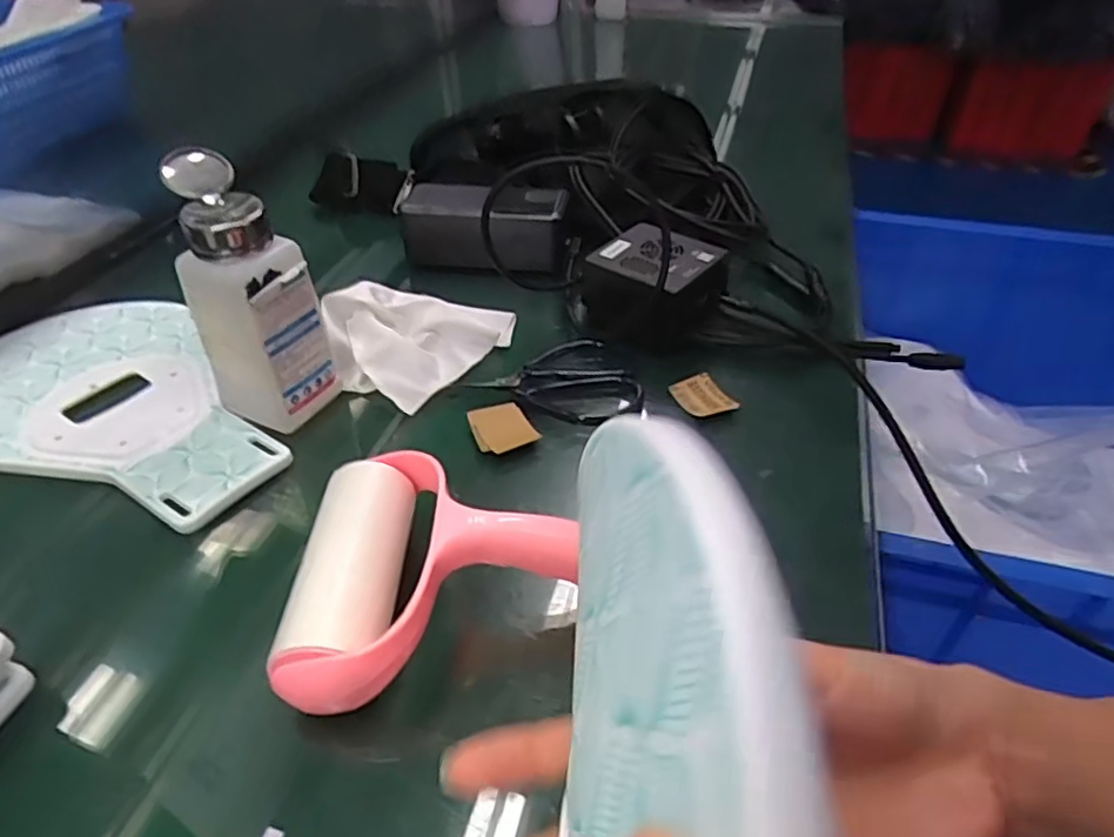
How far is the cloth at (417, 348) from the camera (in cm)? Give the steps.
Edges: (320, 302), (510, 344)
Real size ≈ 13.0 cm
Size in pixels = √((510 - 320)² + (344 - 302)²) = 195 px
Focal length ≈ 700 px
Distance = focal length · real size / size in pixels = 700 · 13.0 / 195 = 46.7 cm
